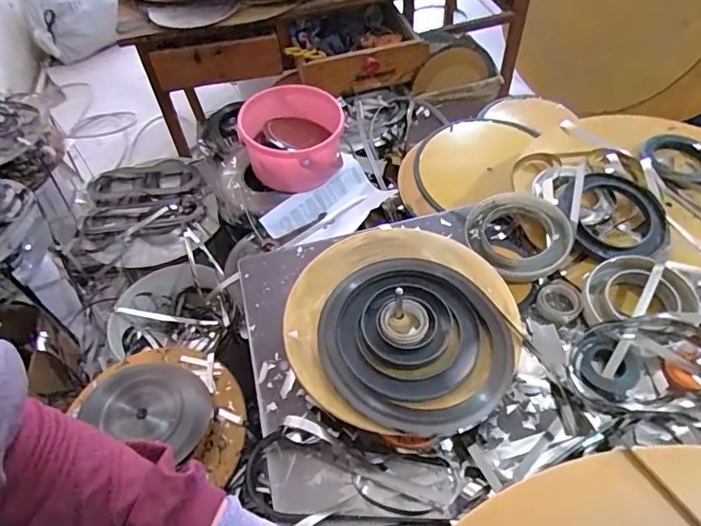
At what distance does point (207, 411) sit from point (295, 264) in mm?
376

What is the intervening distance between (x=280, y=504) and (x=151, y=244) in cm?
82.8

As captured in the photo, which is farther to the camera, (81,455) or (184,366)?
(184,366)

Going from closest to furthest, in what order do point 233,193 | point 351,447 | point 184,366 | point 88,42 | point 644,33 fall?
point 351,447 < point 184,366 < point 233,193 < point 644,33 < point 88,42

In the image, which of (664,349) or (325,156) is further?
(325,156)

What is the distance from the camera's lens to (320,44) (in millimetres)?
1234

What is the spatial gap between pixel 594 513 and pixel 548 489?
0.137 ft

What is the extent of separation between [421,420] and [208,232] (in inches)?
32.49

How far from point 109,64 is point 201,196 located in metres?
1.045

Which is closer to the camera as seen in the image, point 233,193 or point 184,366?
point 184,366

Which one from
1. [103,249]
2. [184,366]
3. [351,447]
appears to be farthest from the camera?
[103,249]

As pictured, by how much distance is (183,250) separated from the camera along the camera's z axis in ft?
3.895

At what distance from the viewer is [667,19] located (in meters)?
1.677

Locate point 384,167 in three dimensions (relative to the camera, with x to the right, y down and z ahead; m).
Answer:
(0.085, -0.237, 1.218)

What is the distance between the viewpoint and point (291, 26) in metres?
1.220

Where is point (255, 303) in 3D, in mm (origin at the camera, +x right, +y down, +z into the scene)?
(-138, 59, 706)

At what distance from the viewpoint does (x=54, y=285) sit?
1.346 meters

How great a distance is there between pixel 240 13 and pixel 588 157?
824mm

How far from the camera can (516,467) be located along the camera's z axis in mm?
553

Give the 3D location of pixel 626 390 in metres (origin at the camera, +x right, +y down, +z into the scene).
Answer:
(0.333, 0.154, 0.594)

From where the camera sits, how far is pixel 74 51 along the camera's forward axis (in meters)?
2.064

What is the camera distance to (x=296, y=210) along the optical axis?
1.013 metres

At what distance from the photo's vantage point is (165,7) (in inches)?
45.01
